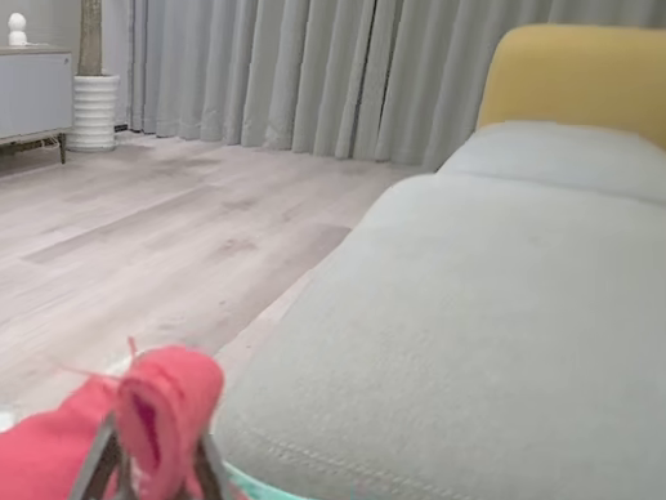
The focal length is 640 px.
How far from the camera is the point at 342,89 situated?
360.0 cm

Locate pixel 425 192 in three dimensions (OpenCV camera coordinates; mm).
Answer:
(155, -95, 1260)

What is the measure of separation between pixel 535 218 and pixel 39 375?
0.869m

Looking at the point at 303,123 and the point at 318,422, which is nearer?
the point at 318,422

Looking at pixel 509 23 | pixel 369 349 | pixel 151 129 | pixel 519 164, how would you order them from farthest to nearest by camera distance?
pixel 151 129 > pixel 509 23 > pixel 519 164 > pixel 369 349

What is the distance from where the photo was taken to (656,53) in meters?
2.467

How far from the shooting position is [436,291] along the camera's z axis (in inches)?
28.45

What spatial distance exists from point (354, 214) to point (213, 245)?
69.0 cm

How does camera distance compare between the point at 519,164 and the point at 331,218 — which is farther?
the point at 331,218

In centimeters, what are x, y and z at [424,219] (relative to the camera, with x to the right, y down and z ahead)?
(12.8, -4.0, 103.9)

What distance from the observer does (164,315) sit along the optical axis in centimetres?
143.1

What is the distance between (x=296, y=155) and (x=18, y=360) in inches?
101.13

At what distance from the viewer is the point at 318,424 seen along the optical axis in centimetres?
48.0

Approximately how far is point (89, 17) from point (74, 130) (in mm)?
528

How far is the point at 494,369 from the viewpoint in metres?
0.564

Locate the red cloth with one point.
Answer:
(162, 425)

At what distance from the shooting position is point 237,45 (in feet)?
12.053

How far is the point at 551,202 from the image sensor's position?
1208 millimetres
